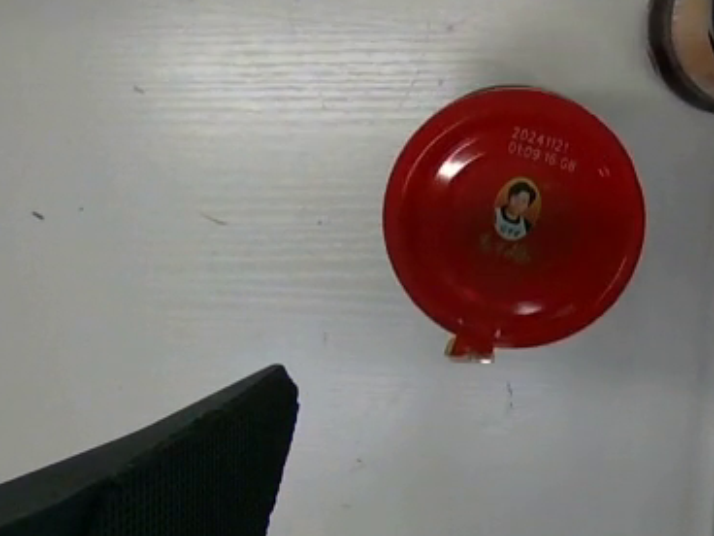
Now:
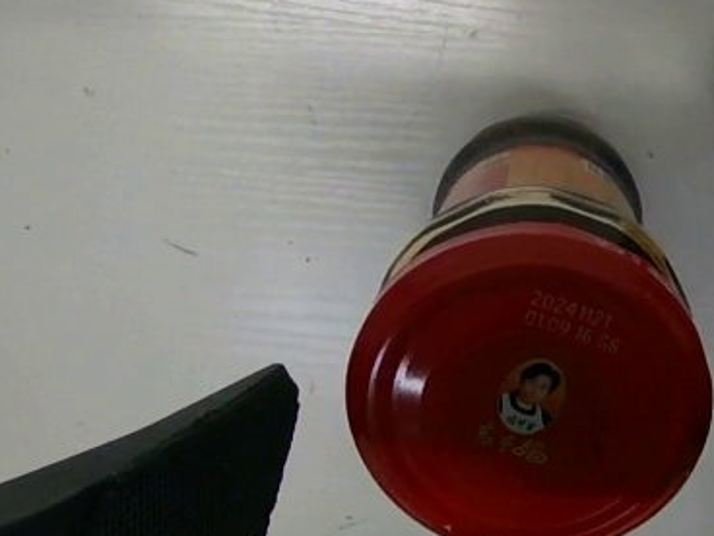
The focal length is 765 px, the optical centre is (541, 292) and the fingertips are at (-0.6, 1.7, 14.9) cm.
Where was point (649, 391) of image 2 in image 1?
[598, 201]
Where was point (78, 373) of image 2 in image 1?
[121, 339]
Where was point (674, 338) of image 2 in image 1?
[614, 161]
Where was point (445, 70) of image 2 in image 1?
[429, 58]
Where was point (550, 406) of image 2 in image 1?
[529, 216]
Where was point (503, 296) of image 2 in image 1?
[492, 132]
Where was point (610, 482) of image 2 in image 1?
[574, 278]
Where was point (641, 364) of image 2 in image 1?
[591, 180]
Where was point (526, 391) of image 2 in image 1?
[512, 204]
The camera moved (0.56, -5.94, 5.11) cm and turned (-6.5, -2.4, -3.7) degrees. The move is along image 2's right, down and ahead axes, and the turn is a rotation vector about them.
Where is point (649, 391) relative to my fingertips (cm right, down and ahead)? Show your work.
Match in image 1: (598, 201)
Lens distortion: small
With the camera's turn undone = (598, 201) rotated by (6.5, 2.4, 3.7) degrees = (641, 116)
Disparity in y = 116 - 391 = -275 px
Pixels from centre = 116 - 292 = -176 px
Depth = (focal length * move down - pixels from centre * move ahead) / disparity = (765 * (-5.94) - (-176) * 5.11) / (-275) = (-4544.1 - (-899.36)) / (-275) = -3644.74 / (-275) = 13.3 cm
Right of the camera = (x - centre x) * depth / focal length = (649 - 541) * 13.3 / 765 = 1.9 cm
Down from the camera = (y - centre y) * depth / focal length = (391 - 292) * 13.3 / 765 = 1.7 cm
From the fingertips = (right, down, depth) - fingertips = (1.9, 1.7, 13.3) - (-0.6, 1.7, 14.9) = (2.5, 0.0, -1.6) cm
If I closed now, would that point be between the fingertips? maybe
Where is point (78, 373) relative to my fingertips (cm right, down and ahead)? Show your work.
Match in image 1: (121, 339)
Lens distortion: small
With the camera's turn undone = (121, 339) rotated by (6.5, 2.4, 3.7) degrees = (162, 226)
Disparity in y = 226 - 373 = -147 px
Pixels from centre = 226 - 292 = -66 px
Depth = (focal length * move down - pixels from centre * move ahead) / disparity = (765 * (-5.94) - (-66) * 5.11) / (-147) = (-4544.1 - (-337.26)) / (-147) = -4206.84 / (-147) = 28.6 cm
Right of the camera ≈ -17.5 cm
Down from the camera ≈ 3.1 cm
From the fingertips = (right, down, depth) - fingertips = (-17.5, 3.1, 28.6) - (-0.6, 1.7, 14.9) = (-16.9, 1.4, 13.7) cm
If I closed now, would that point be between the fingertips? no
